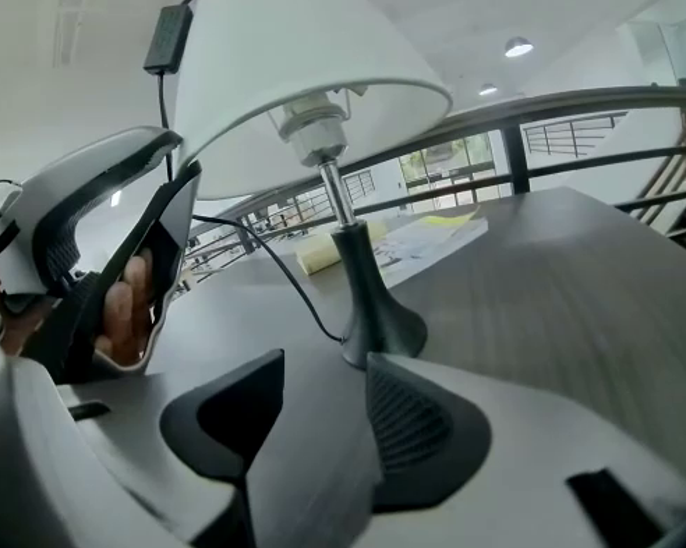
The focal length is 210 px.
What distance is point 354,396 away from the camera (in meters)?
0.19

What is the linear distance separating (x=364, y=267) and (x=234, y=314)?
359 mm

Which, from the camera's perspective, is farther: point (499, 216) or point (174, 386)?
point (499, 216)

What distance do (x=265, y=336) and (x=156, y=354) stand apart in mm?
285

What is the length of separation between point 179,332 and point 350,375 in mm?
449

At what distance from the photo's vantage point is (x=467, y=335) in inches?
7.93

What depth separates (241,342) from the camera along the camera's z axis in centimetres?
32.4

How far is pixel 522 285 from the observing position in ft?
0.73

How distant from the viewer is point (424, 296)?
0.28m

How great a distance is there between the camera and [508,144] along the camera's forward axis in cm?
48.2

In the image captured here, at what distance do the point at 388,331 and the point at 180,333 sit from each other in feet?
1.56

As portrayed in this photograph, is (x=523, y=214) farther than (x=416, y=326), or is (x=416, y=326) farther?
(x=523, y=214)

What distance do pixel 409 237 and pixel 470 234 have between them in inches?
4.82

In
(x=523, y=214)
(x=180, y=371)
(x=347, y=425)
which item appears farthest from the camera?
(x=523, y=214)

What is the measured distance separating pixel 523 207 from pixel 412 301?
41.2cm

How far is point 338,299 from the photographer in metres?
0.35

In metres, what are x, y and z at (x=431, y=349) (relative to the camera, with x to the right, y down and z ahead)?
(0.090, 0.078, 0.205)

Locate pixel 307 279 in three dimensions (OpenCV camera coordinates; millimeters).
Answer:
(-78, 13, 462)

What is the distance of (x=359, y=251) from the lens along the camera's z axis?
18.0 cm

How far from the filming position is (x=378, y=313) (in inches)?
7.88

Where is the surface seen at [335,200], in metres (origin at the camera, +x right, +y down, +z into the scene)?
(-0.006, -0.059, 0.162)

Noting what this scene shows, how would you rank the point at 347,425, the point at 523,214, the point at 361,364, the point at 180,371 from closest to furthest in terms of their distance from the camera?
the point at 347,425
the point at 361,364
the point at 180,371
the point at 523,214

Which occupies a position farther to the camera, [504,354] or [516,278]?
[516,278]
